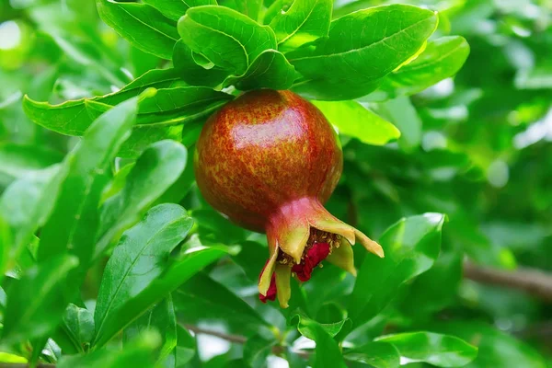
### 3 in of clearance, enough for the ripe red pomegranate?
Yes

### Which of these is closer to the viewer: the narrow pointed leaf at (86, 189) or the thin twig at (241, 340)? Answer in a sentence.
The narrow pointed leaf at (86, 189) and the thin twig at (241, 340) differ in depth, and the closer of them is the narrow pointed leaf.

### Tell me how far into the scene the ripe red pomegranate sits, measured from the camera. Answer in a sentence.
Seen from the camera, the ripe red pomegranate lies at a depth of 13.1 in.

